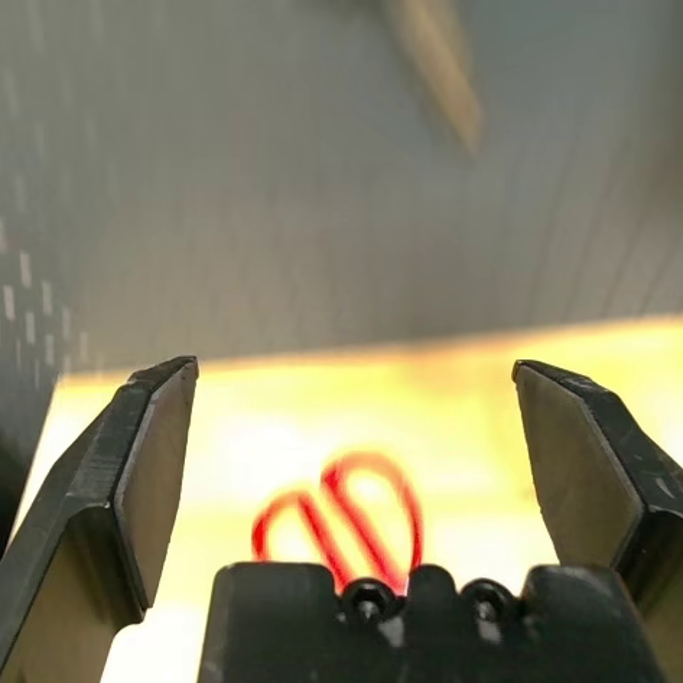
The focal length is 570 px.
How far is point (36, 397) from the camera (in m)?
0.416
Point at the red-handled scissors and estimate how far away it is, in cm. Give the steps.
Position in the image: (373, 462)
Edge pixels: (356, 534), (415, 497)
Size in pixels = sqrt((415 - 356)**2 + (534 - 497)**2) = 70 px
Real size ~ 3.9 cm
Depth = focal length * real size / size in pixels = 570 * 3.9 / 70 = 31.8 cm
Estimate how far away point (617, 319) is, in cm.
35.6
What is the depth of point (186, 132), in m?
0.254
